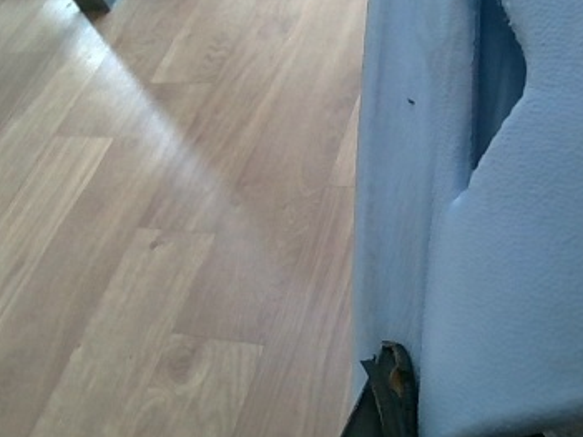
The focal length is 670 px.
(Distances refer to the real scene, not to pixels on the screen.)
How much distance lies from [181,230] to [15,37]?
727mm

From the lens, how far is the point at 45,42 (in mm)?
1279

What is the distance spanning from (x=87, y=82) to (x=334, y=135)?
49.8cm

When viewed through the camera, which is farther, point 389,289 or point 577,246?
point 389,289

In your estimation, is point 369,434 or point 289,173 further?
point 289,173

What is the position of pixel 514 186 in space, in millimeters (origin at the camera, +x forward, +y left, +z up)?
(69, -24, 3)

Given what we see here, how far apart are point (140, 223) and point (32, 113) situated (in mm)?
390

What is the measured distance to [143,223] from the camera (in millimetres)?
877

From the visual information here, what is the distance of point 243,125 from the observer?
93.1 centimetres

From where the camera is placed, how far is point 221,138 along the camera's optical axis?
3.049ft

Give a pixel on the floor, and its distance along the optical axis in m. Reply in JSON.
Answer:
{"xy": [48, 281], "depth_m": 0.877}

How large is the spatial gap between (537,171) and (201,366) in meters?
0.67

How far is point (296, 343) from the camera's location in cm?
68.5

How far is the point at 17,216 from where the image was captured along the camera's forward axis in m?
0.98

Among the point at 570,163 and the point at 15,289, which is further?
the point at 15,289

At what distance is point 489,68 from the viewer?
0.08 meters

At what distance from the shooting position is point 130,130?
1.01 metres

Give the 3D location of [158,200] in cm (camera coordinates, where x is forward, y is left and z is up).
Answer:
(89.7, 17.3, 2.4)
